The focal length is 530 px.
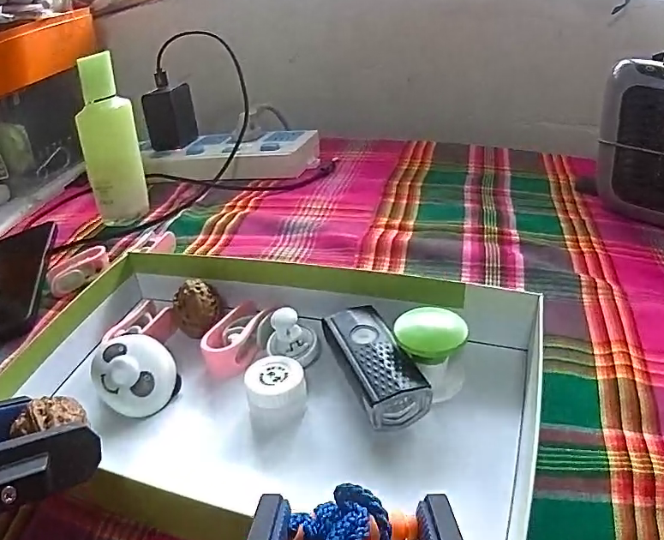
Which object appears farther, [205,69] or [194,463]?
[205,69]

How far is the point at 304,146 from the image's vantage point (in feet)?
1.620

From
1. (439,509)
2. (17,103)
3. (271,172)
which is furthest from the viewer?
(17,103)

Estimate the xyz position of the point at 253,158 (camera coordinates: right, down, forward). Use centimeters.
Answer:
(-7.3, -10.6, 48.3)

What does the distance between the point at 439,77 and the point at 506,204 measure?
9.88 inches

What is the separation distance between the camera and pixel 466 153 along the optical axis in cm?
52.0

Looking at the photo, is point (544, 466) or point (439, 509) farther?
point (544, 466)

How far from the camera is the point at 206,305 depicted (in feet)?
0.890

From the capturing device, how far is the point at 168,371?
0.242m

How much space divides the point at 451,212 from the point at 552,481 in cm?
24.9

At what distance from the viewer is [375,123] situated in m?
0.635

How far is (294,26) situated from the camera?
1.980 ft

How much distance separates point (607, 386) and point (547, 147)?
0.434 m

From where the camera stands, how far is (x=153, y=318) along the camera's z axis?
11.61 inches

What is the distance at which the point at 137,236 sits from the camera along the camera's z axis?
0.414 meters

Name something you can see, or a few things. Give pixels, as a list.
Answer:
- blue cord [347,537]

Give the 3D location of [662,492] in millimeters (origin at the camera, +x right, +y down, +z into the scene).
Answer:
(135, 84, 169)

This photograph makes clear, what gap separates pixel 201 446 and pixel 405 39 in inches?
20.63
